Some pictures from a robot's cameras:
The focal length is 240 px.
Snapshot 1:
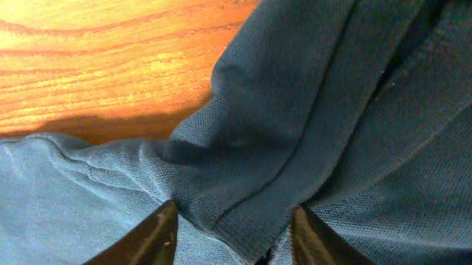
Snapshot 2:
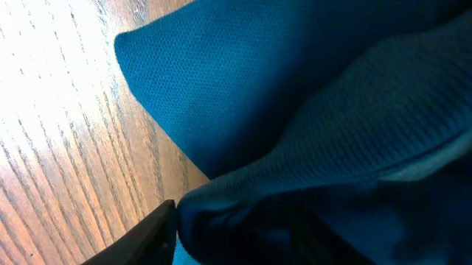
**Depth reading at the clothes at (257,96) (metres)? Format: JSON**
{"estimate_m": 0.090}

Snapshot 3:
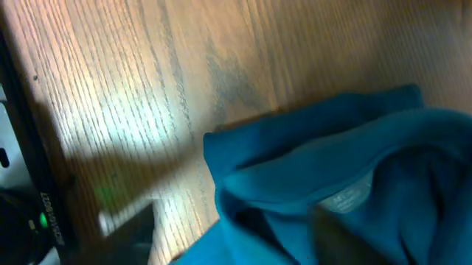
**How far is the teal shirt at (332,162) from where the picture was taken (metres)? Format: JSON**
{"estimate_m": 0.162}

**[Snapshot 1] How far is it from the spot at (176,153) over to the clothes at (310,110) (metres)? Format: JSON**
{"estimate_m": 0.063}

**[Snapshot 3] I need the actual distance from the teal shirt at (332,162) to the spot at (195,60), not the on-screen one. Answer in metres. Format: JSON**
{"estimate_m": 0.142}

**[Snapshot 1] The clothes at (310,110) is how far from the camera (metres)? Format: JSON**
{"estimate_m": 0.100}

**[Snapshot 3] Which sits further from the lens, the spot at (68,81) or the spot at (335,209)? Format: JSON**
{"estimate": "spot at (68,81)"}

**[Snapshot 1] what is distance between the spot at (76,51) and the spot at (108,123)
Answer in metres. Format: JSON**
{"estimate_m": 0.050}

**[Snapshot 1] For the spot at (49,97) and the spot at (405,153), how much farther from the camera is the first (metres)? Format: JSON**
{"estimate_m": 0.080}

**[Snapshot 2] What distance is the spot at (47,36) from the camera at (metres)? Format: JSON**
{"estimate_m": 0.090}

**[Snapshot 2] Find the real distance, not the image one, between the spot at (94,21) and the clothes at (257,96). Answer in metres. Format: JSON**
{"estimate_m": 0.069}

